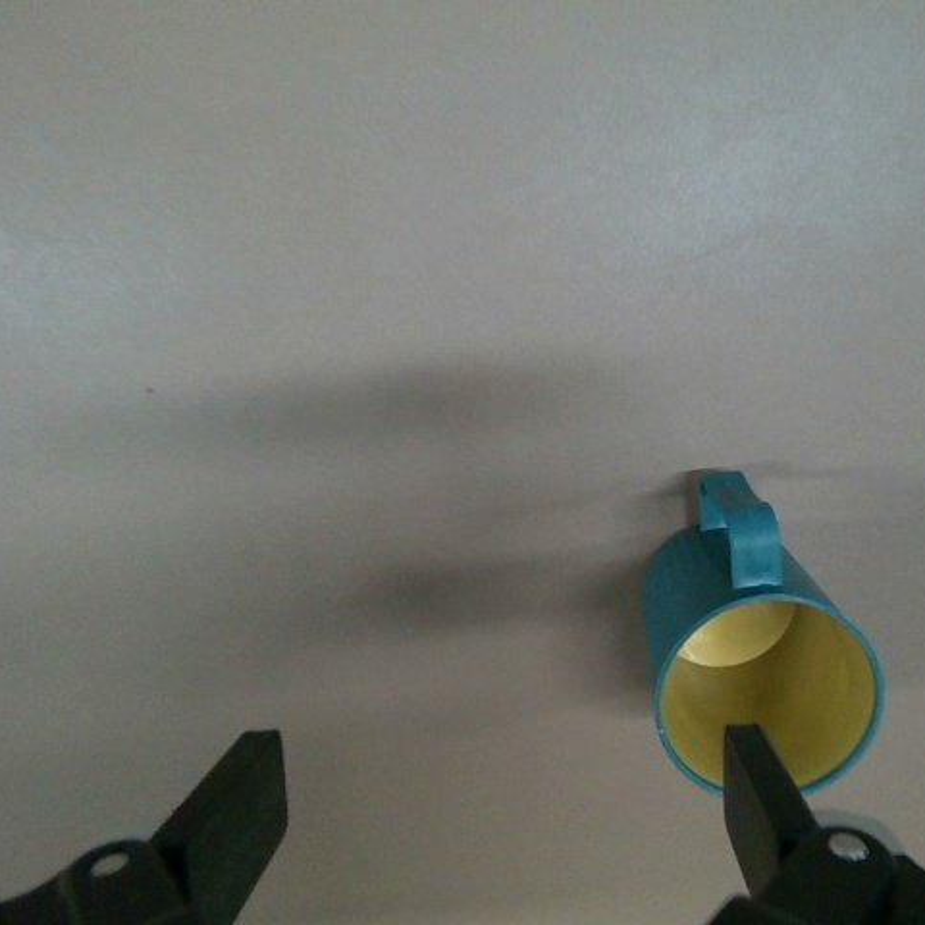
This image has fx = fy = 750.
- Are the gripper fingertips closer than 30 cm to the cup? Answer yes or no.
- yes
